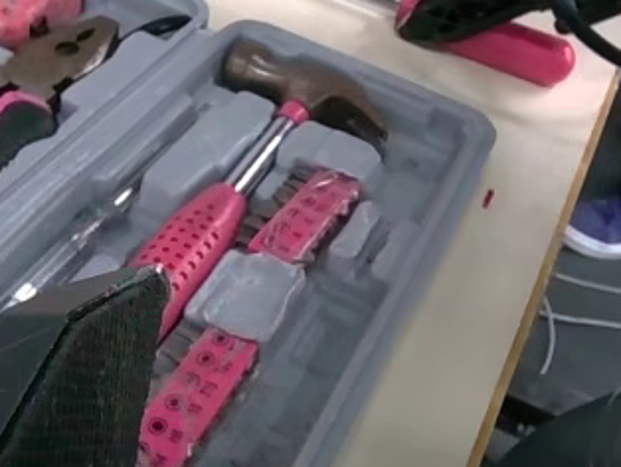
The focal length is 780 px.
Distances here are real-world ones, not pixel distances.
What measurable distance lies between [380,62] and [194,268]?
0.526ft

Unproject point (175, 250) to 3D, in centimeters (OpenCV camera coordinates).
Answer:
(-4.2, 0.5, 24.5)

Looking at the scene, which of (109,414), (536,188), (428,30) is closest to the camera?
(109,414)

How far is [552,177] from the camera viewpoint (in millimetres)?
331

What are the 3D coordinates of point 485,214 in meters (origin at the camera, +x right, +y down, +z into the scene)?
(0.070, -0.008, 0.308)

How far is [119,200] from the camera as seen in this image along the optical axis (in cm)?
26.4

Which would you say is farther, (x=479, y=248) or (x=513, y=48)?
(x=513, y=48)

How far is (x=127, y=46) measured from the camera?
1.027 feet

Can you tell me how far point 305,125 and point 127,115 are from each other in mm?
65

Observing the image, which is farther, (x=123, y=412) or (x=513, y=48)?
(x=513, y=48)

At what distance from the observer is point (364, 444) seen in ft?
0.761

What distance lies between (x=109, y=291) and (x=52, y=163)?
0.631 ft

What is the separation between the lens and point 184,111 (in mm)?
294

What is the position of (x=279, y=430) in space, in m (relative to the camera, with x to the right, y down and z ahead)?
(-0.009, 0.056, 0.222)

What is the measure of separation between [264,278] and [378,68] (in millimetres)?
122

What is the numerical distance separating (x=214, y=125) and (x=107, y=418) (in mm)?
217

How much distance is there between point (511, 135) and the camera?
0.344 m

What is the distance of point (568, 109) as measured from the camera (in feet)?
1.195

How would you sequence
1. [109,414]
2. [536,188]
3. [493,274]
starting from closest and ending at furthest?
[109,414], [493,274], [536,188]

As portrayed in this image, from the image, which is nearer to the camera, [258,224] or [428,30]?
[258,224]

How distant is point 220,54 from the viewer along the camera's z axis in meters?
0.317

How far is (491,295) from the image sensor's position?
0.923 ft
